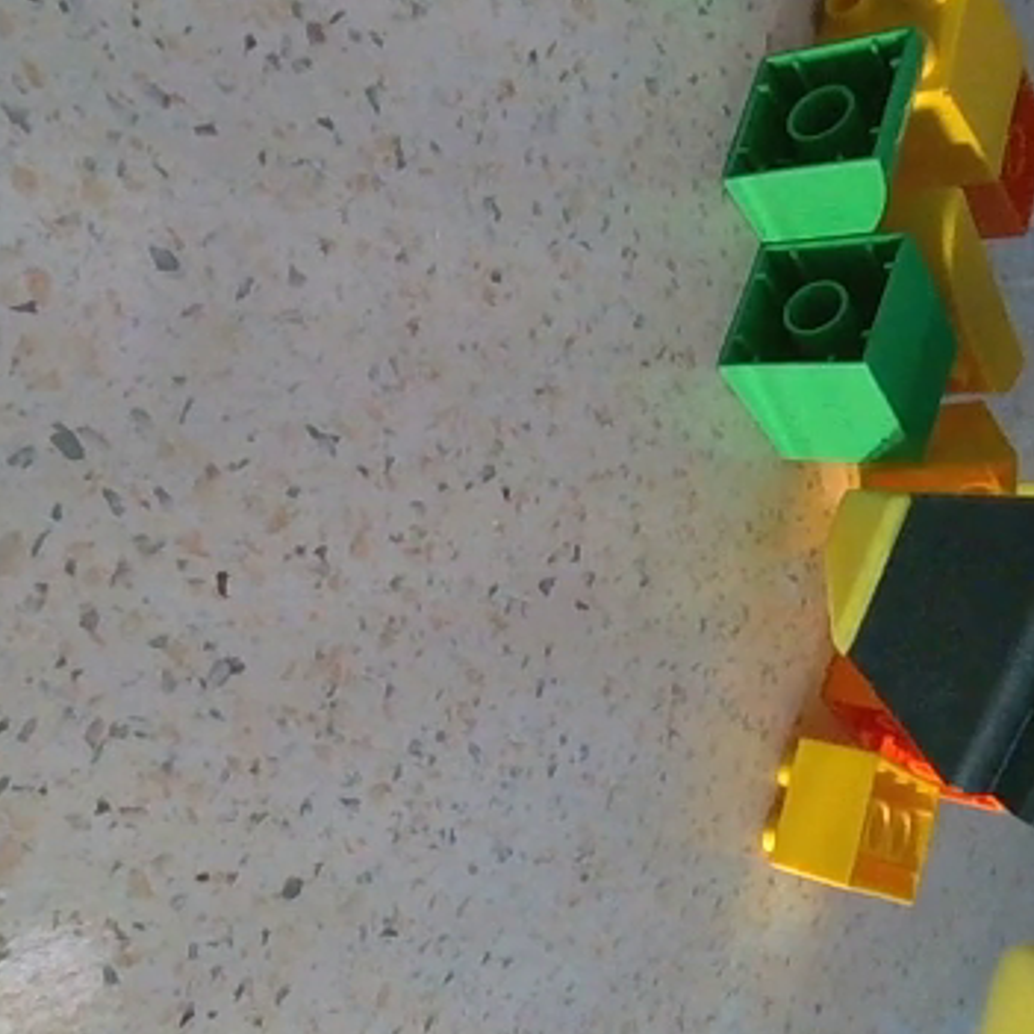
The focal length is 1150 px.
(1) Is the green brick at (841,346) too wide to fit in the gripper, which opens to 9 cm? Write 1 for yes and 0 for no.
Solution: 0
(2) Without touching the camera, which way should the green brick at (841,346) be moved sideways so that it's centred horizontally in the frame?
Solution: left
